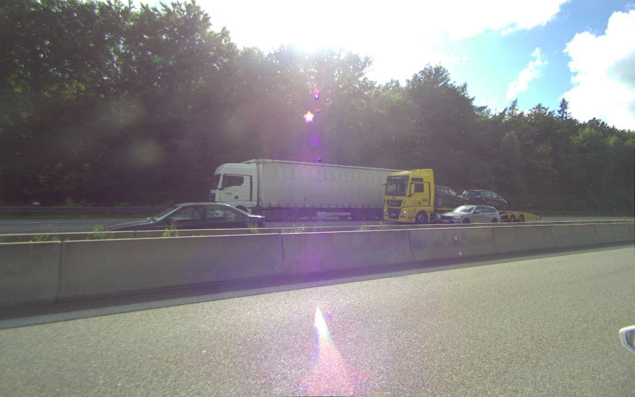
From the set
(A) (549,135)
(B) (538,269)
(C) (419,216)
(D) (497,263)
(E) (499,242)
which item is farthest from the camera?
(A) (549,135)

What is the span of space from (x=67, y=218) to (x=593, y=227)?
26383mm

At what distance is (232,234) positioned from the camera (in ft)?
19.8

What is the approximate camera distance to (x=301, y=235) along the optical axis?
6747 millimetres

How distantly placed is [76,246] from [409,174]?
21.4m

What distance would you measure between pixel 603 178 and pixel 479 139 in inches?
1746

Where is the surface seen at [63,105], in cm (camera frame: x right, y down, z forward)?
(-2169, -774, 2749)

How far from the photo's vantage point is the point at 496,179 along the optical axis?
5820cm

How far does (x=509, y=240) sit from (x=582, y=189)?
82.1m

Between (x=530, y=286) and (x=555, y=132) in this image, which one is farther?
(x=555, y=132)

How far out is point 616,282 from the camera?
6289mm

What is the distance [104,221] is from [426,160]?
5732 centimetres

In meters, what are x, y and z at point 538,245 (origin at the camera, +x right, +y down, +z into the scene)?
(7.41, 1.46, 11.06)

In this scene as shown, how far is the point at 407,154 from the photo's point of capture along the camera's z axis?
51.4 m

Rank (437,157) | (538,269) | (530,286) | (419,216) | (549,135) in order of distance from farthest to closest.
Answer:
(549,135), (437,157), (419,216), (538,269), (530,286)

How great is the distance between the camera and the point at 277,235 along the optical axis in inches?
255

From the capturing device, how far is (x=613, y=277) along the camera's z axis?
6.78 meters

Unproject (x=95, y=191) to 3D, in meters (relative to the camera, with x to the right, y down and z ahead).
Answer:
(-22.71, -0.92, 32.93)

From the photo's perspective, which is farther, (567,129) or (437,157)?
(567,129)

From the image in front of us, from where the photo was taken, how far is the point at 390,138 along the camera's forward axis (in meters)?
50.3

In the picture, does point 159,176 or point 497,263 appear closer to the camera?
point 497,263

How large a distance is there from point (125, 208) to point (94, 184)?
10367 millimetres

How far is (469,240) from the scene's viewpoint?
955 centimetres
